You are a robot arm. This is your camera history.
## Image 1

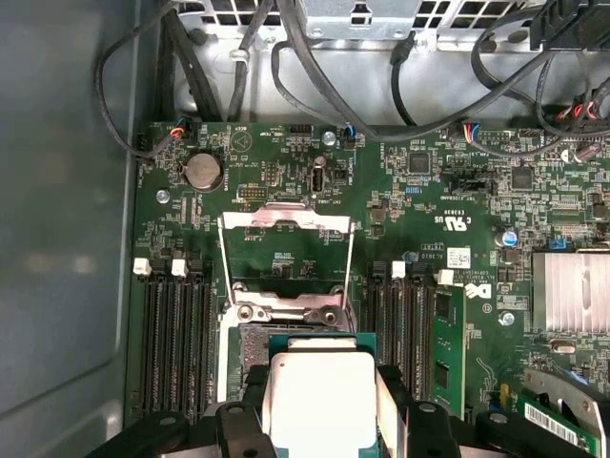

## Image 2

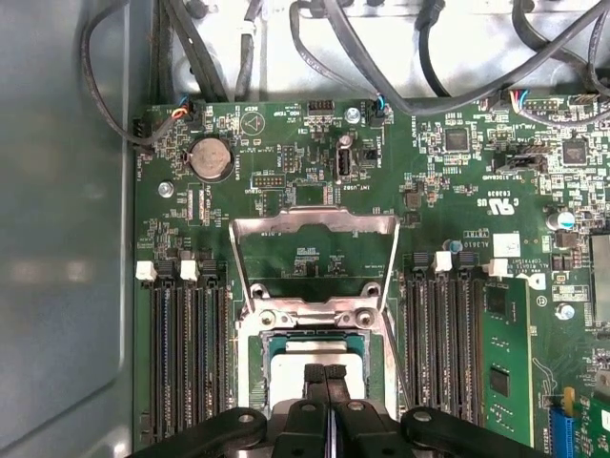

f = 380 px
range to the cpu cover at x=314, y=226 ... 7 inches.
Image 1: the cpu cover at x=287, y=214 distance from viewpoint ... 8 inches.
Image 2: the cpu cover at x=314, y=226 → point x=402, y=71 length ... 4 inches.
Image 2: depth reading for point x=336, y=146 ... 7 inches.
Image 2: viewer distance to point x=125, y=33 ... 7 inches.
